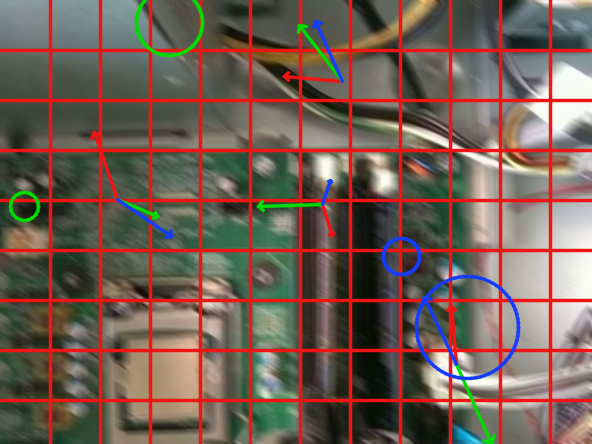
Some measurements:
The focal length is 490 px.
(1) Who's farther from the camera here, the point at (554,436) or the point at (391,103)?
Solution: The point at (391,103).
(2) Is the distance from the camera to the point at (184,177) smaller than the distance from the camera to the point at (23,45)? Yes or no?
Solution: No.
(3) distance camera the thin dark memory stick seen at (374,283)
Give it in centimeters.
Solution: 17.9 cm.
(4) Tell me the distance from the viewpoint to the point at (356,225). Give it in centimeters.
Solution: 18.3 cm.
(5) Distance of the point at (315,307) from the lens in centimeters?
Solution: 18.7 cm.
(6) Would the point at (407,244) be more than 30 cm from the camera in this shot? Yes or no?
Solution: No.
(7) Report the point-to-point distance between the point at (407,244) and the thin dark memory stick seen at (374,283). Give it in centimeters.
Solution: 2.5 cm.
